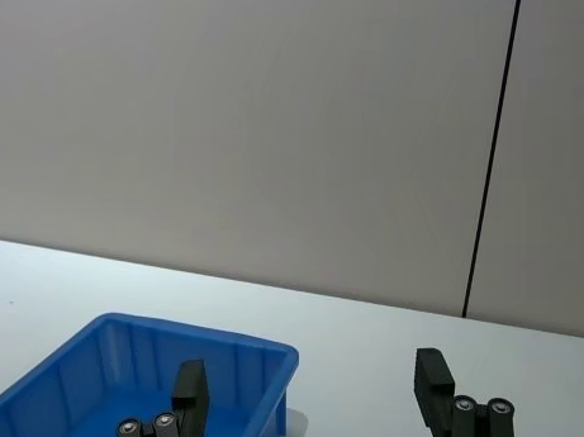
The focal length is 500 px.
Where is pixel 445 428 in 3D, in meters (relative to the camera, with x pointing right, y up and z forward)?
(0.043, -0.060, 0.138)

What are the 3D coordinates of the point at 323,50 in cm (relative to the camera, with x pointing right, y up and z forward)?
(3.3, 17.2, 51.7)

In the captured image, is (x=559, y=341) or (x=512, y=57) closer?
(x=512, y=57)

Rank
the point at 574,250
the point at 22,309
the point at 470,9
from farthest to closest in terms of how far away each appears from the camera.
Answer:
the point at 22,309
the point at 574,250
the point at 470,9

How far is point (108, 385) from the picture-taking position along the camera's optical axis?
0.42 m

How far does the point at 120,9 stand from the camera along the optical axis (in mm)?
566

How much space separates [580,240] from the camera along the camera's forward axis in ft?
1.63

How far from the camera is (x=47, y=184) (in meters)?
0.67

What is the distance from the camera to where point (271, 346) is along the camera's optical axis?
38.3 cm

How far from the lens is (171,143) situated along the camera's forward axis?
60.0 cm

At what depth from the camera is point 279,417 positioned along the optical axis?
37.8cm

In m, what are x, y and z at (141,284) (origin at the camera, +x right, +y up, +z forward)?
(-0.186, -0.082, 0.614)

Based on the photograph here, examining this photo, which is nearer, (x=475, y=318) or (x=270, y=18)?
(x=270, y=18)

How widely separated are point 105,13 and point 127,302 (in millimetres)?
329

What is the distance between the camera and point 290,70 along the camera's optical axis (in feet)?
1.75

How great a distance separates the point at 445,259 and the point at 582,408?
19.5 centimetres

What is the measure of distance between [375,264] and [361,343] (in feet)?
0.35

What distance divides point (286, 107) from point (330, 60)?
6.7 centimetres

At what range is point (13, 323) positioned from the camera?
530 millimetres

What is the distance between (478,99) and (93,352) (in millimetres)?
420

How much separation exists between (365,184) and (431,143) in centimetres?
8.2

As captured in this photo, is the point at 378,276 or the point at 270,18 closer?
the point at 270,18

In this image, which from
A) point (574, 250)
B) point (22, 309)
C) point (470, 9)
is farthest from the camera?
point (22, 309)
